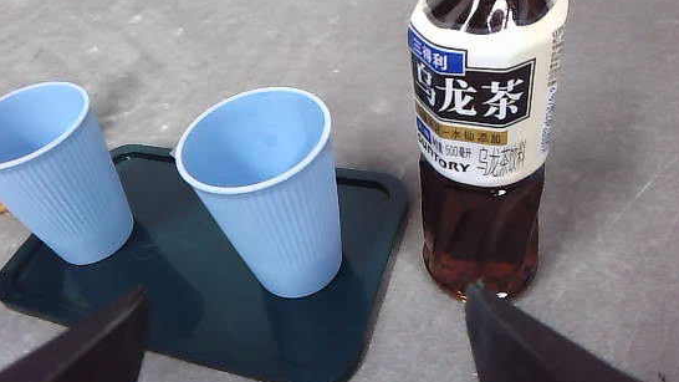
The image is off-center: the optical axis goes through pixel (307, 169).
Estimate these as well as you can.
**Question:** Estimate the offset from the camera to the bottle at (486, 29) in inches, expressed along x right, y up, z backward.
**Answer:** (2.5, 1.9, -7.8)

